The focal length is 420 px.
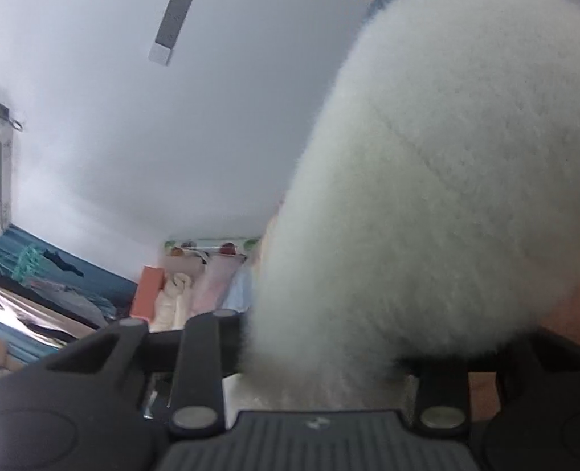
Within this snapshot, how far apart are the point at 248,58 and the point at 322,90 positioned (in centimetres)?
32.2

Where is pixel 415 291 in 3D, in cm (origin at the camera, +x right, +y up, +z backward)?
(2.3, -1.1, -7.5)

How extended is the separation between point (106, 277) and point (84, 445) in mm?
2389

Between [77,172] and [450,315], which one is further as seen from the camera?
[77,172]

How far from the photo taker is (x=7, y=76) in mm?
1581

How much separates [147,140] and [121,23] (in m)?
0.543

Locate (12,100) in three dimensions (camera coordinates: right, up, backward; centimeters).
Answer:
(-137.2, 61.2, -166.3)

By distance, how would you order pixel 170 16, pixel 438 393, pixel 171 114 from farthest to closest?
pixel 171 114 → pixel 170 16 → pixel 438 393

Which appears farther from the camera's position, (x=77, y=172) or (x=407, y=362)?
(x=77, y=172)

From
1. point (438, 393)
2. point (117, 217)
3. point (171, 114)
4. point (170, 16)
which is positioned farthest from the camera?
point (117, 217)

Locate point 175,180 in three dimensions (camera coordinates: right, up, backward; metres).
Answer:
(-0.541, 0.252, -1.926)

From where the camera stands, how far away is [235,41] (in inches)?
58.76

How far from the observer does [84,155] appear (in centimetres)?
185.4

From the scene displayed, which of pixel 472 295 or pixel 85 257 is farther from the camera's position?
pixel 85 257

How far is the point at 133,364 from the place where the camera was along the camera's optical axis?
77 mm

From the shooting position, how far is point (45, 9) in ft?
4.554

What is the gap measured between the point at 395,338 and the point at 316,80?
1.631 m

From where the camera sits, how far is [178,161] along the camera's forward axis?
6.099 ft

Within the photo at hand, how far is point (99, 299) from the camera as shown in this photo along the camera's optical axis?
1.971 metres

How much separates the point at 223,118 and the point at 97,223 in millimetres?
962

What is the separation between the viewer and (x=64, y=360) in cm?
7.4

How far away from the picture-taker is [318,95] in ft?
5.330

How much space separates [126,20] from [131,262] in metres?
1.326
